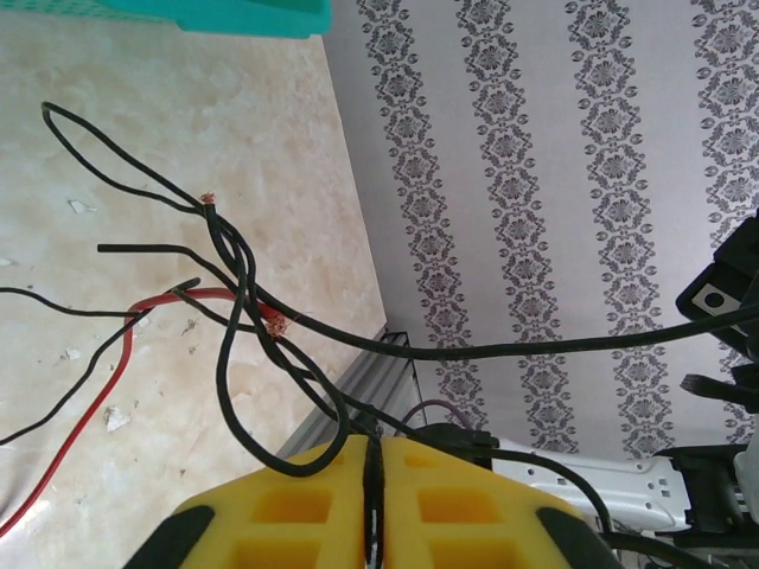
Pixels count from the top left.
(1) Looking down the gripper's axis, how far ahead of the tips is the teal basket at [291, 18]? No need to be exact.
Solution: About 0.25 m, forward only.
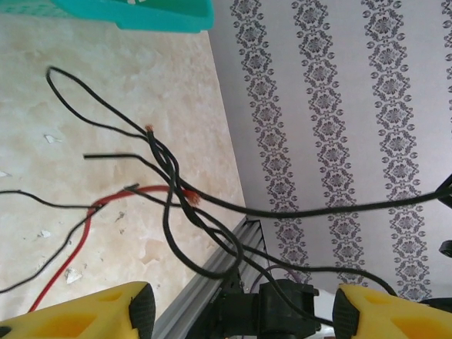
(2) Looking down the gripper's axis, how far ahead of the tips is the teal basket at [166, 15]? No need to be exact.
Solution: About 0.21 m, forward only.
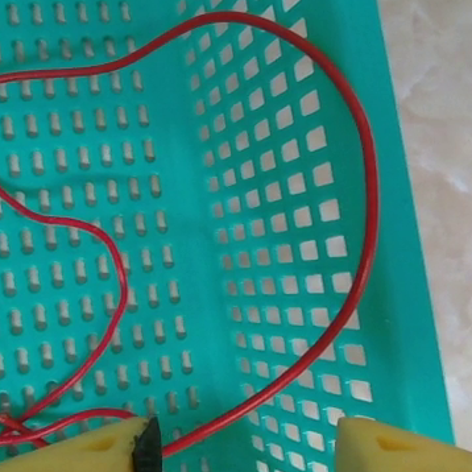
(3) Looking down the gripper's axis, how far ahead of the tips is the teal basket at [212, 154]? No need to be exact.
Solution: About 0.13 m, forward only.
